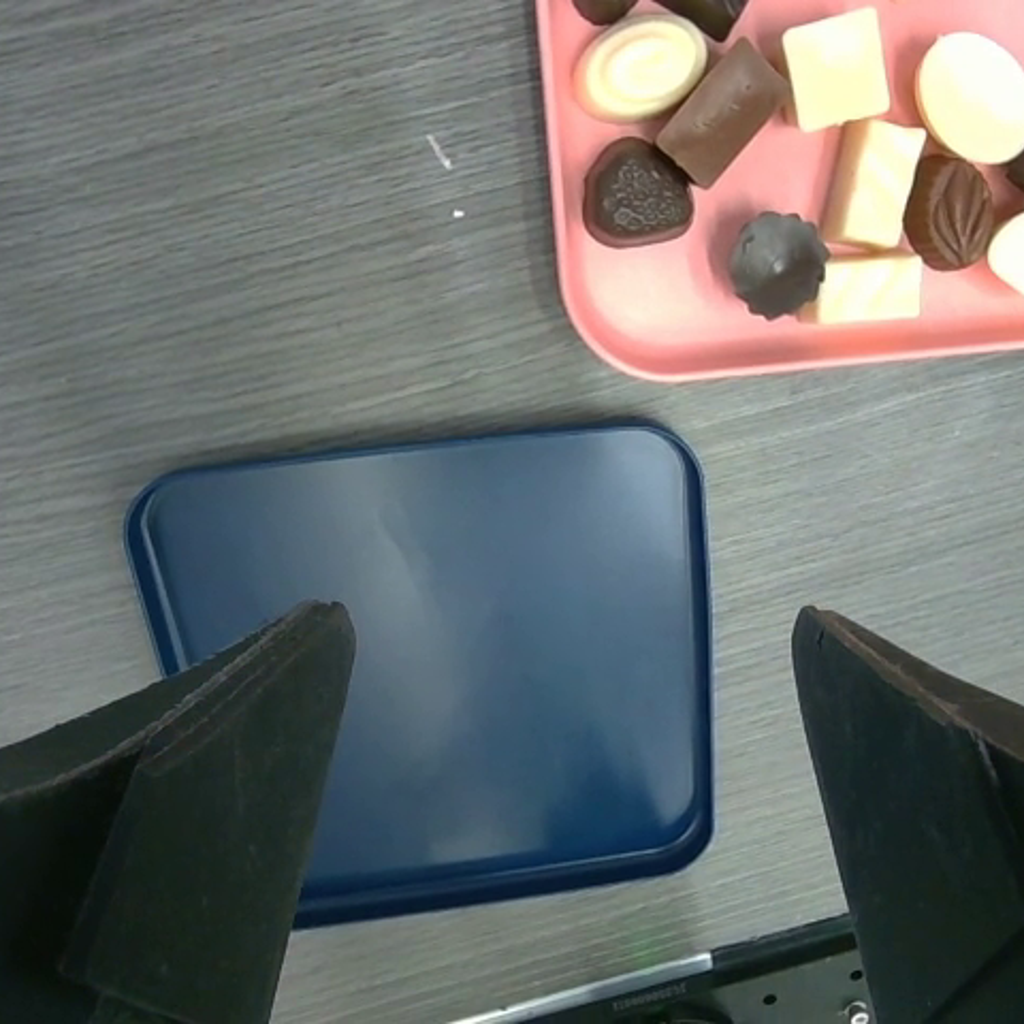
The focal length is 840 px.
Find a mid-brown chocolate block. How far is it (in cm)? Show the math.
Location: (745, 90)
Edge pixels: (679, 164), (766, 64)
Size in pixels = √((766 − 679)² + (164 − 64)²) = 133 px
Real size ≈ 3.5 cm
Distance = focal length × real size ÷ size in pixels = 840 × 3.5 ÷ 133 = 22.1 cm
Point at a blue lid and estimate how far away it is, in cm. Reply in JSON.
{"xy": [523, 581], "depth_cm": 29.2}
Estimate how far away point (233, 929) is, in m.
0.098
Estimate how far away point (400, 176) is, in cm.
24.4
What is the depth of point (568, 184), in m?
0.246
